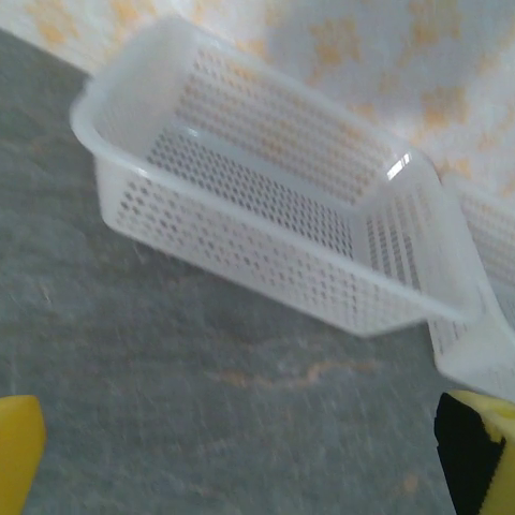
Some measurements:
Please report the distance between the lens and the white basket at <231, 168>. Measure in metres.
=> 0.489
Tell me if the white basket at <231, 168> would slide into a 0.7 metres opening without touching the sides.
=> Yep.
